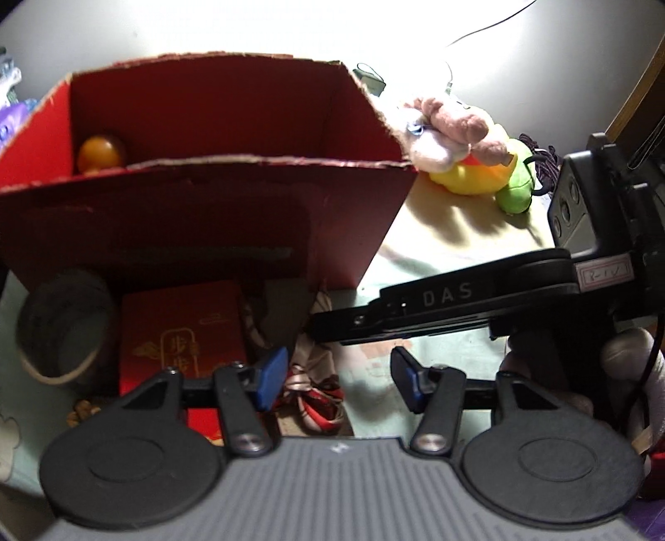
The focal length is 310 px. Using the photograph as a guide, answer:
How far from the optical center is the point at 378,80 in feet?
1.616

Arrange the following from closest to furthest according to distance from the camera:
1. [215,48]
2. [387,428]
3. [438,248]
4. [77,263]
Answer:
[77,263]
[387,428]
[438,248]
[215,48]

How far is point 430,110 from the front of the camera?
0.327m

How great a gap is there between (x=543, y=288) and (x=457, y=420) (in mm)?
54

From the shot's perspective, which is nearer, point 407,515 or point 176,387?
point 407,515

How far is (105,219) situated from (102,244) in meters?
0.022

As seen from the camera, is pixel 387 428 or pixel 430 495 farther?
pixel 387 428

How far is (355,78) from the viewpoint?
23.4 cm

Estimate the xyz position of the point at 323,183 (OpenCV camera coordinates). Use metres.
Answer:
(-0.010, -0.049, 0.159)

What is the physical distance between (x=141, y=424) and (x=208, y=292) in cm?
13.0

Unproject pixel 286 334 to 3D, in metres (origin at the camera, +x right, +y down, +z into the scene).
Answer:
(-0.035, 0.036, 0.189)

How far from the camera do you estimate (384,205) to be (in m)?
0.187

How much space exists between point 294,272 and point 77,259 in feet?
0.518

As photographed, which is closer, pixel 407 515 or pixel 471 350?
pixel 407 515

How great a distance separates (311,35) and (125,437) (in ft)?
2.549

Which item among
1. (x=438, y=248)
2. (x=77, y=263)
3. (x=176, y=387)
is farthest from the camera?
(x=438, y=248)

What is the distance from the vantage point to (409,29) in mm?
573

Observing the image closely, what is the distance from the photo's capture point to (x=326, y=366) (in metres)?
0.185

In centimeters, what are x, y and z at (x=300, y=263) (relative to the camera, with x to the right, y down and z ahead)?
(-2.9, -0.9, 21.5)

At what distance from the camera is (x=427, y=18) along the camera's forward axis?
0.547 m

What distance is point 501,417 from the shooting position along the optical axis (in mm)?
67

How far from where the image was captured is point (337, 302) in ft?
0.844

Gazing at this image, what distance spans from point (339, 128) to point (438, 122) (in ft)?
0.423
